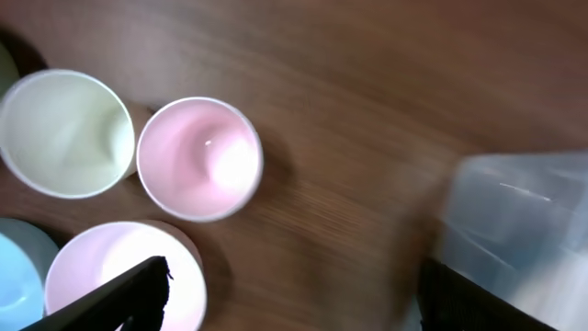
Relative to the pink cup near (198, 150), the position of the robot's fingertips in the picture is lower.
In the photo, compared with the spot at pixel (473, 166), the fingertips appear lower.
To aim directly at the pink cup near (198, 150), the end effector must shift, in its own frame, down.
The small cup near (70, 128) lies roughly 0.22 m from the fingertips.
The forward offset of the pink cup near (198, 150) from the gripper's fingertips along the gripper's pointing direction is 0.17 m.
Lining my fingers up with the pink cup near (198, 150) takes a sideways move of 0.08 m to the left.
